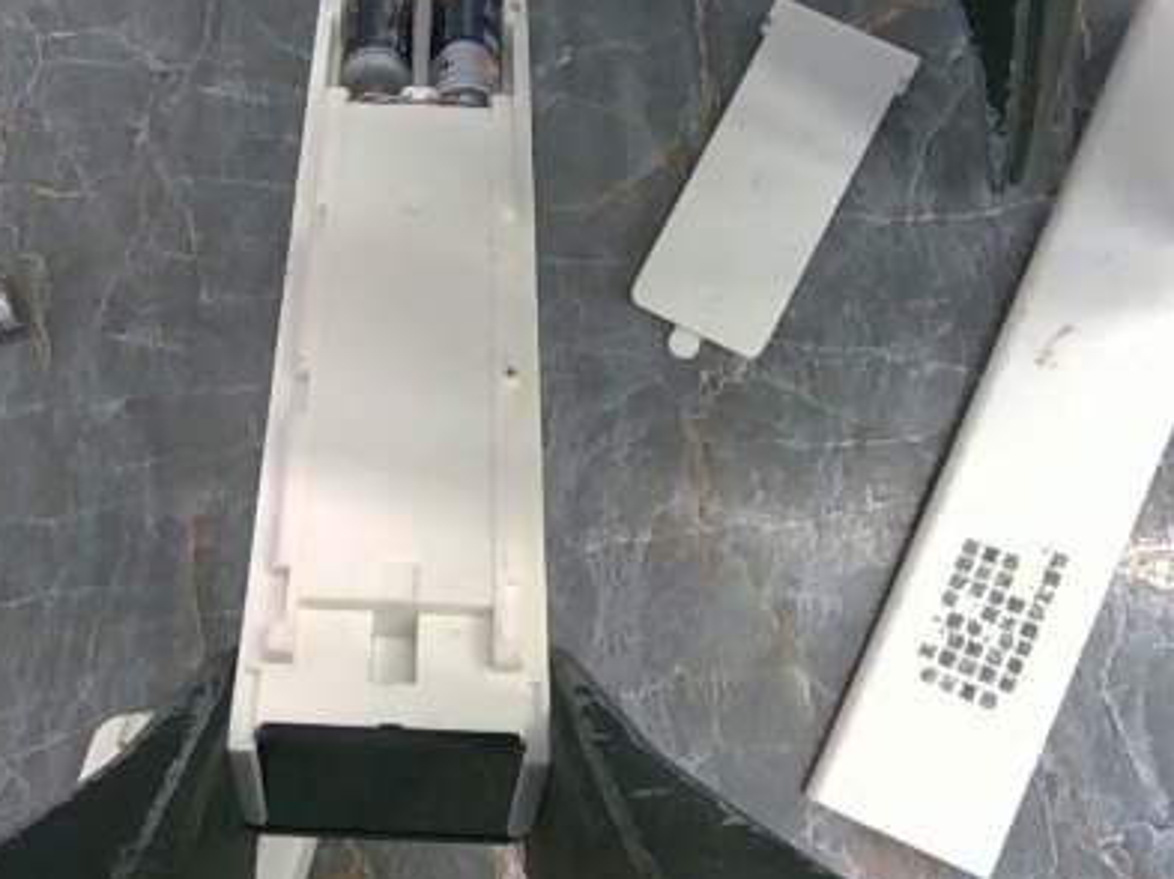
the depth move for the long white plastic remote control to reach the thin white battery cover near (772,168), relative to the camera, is farther
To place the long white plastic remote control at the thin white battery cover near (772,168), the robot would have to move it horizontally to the right in the image.
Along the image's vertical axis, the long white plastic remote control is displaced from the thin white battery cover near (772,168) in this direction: down.
